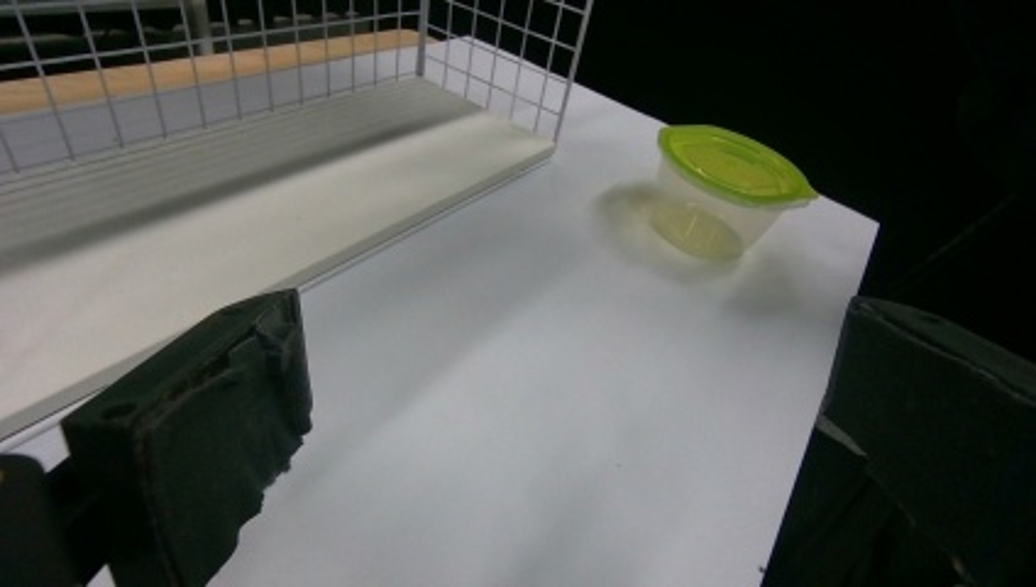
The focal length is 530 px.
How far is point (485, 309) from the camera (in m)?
0.296
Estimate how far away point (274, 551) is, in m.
0.184
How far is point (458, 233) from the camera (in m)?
0.345
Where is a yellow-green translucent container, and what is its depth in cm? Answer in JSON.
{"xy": [731, 184], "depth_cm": 34.5}
